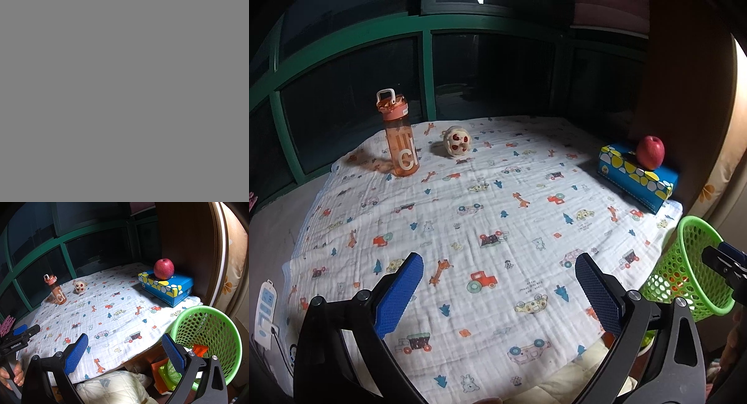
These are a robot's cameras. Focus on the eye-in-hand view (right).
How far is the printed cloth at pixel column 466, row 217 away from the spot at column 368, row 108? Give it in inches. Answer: Just about 21.7 in.
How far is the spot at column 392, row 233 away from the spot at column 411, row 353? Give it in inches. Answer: Just about 9.0 in.
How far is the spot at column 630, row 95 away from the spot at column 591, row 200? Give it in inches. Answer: Just about 19.9 in.
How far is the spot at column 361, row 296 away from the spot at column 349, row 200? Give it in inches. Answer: Just about 18.5 in.
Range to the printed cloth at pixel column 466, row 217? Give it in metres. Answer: Somewhere near 0.369 m.
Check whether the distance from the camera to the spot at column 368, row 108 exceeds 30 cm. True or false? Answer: True.
